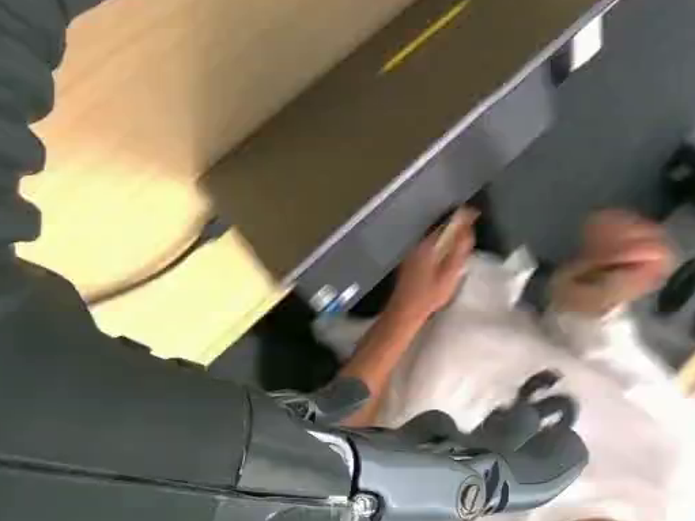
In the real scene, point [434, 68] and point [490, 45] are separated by 4.1 cm, point to point.
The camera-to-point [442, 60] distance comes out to 34.8 cm.
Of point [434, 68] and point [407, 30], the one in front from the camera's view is point [434, 68].
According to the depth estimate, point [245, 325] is 60.2 cm from the camera.
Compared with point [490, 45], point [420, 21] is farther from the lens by 11.2 cm.
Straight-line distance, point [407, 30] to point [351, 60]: 5.6 cm.
